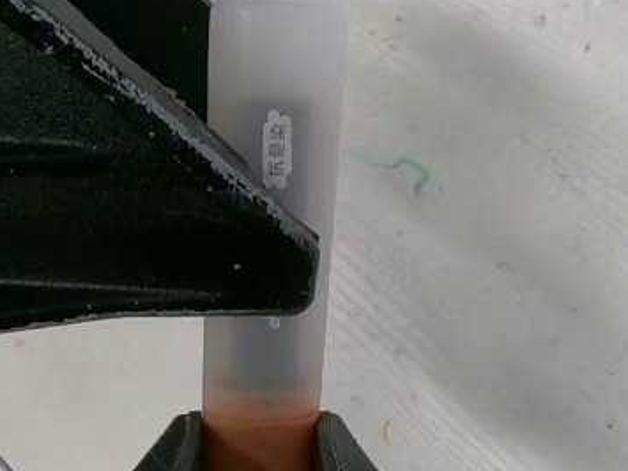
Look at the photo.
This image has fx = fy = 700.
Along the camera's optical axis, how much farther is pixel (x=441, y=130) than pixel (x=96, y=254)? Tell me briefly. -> The gap is 15.4cm.
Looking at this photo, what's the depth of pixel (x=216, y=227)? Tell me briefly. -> 9.7cm.
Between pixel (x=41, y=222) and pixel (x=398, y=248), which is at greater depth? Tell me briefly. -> I'd go with pixel (x=398, y=248).
